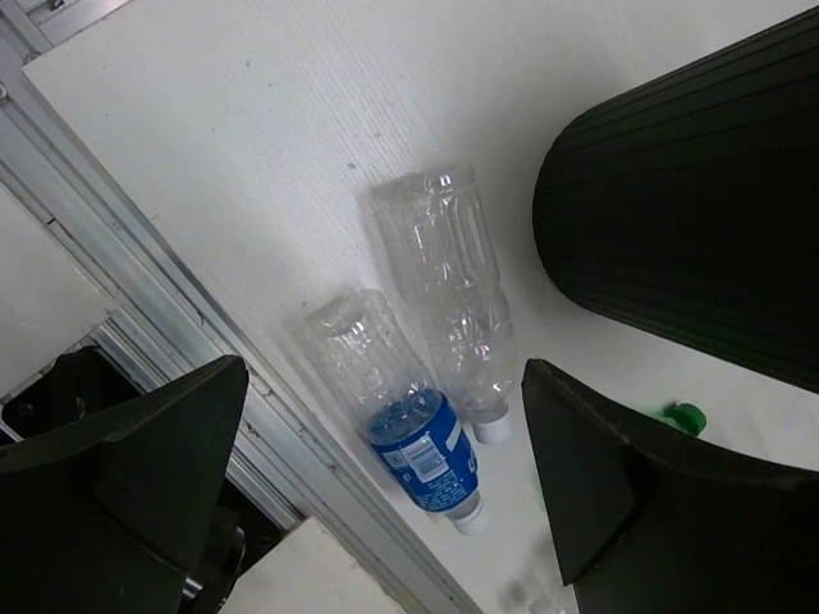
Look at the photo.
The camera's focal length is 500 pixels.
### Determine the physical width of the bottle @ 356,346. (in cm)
~6.5 centimetres

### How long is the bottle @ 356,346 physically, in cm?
~20.9 centimetres

